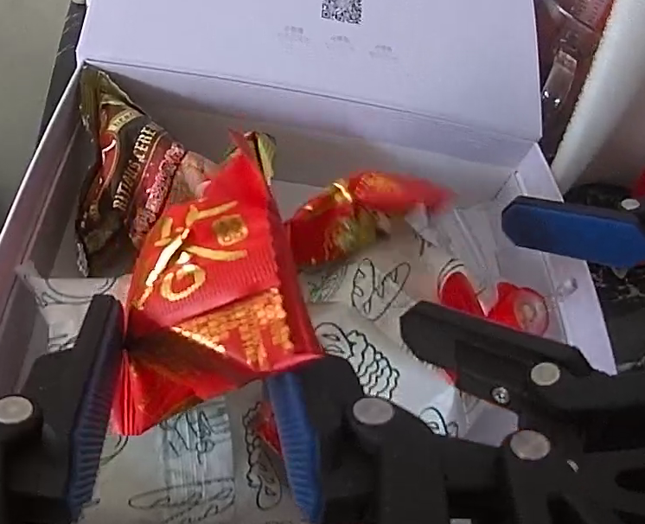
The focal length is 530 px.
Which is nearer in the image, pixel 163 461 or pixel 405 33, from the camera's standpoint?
pixel 163 461

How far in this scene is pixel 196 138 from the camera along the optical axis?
233mm

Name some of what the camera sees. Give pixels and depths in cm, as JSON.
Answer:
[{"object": "white box", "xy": [4, 234], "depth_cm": 14.0}]

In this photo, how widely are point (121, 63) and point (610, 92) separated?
0.724ft

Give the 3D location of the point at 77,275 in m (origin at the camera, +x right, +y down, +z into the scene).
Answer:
(-0.091, 0.007, 0.184)

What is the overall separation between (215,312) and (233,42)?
15.3cm

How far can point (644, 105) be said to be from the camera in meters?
0.235

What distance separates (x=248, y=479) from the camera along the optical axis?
5.85 inches

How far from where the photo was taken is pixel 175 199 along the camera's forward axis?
0.182 m

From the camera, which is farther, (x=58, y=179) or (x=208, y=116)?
(x=208, y=116)

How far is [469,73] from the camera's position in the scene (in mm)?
237

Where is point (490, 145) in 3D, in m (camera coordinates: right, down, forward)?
(0.084, -0.053, 0.248)

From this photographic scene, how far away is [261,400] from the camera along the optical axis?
164mm

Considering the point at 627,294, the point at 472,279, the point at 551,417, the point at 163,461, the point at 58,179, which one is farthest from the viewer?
the point at 627,294

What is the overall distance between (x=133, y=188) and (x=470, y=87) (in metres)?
0.161

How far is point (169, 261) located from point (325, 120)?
0.477ft

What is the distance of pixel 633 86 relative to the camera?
0.711 ft

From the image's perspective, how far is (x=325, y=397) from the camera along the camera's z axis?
8.9 centimetres
